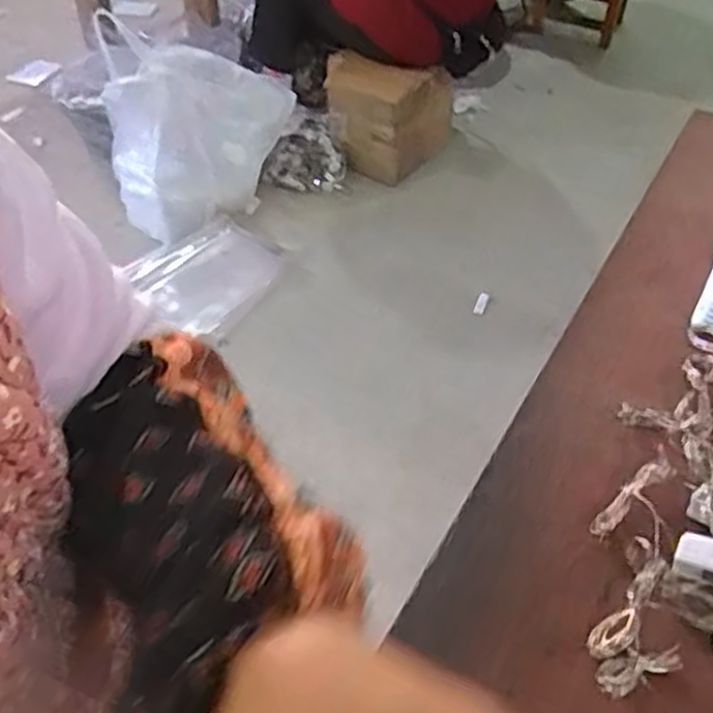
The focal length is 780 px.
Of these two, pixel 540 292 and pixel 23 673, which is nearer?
pixel 23 673

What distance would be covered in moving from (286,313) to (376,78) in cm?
55.9

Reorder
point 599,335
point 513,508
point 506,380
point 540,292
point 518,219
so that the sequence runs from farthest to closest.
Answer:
point 518,219, point 540,292, point 506,380, point 599,335, point 513,508

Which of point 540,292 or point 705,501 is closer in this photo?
point 705,501

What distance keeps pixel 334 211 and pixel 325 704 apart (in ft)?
5.62

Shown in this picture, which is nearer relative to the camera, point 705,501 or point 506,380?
point 705,501

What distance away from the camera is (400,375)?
149.8cm

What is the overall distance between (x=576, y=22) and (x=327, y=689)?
2.72 meters

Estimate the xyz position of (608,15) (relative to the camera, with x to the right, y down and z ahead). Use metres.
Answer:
(0.811, -1.086, 2.496)

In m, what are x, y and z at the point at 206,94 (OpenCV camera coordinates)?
(-0.291, -0.516, 1.615)

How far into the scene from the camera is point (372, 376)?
1510mm

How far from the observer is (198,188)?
169.3cm

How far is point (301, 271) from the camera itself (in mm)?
1688

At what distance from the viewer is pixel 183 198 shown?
5.564 ft

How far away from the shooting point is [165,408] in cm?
31.0

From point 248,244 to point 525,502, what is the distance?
4.641ft

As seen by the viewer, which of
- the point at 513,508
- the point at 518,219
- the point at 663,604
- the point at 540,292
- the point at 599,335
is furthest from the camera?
the point at 518,219

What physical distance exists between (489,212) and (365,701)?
5.745 ft

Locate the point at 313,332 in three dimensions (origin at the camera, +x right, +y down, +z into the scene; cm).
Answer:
(-8.1, -4.5, 156.6)

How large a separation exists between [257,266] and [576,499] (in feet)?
4.51

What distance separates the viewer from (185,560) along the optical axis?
25.7 cm

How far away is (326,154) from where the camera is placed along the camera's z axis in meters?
1.90

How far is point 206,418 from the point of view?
0.31 metres
